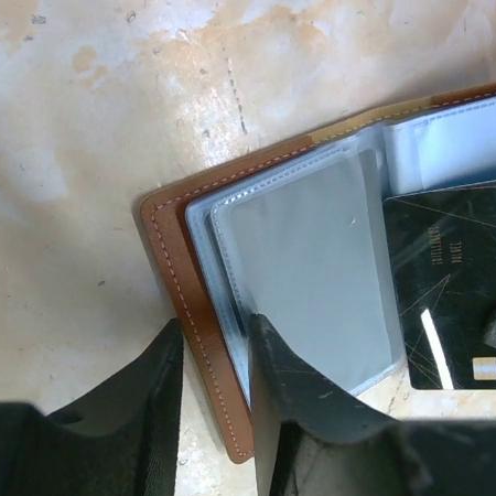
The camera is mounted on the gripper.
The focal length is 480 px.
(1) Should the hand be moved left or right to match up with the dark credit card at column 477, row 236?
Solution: right
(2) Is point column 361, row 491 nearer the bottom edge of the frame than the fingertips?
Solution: yes
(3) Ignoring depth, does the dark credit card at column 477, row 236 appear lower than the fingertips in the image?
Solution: no
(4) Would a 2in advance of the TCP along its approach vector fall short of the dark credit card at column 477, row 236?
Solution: no
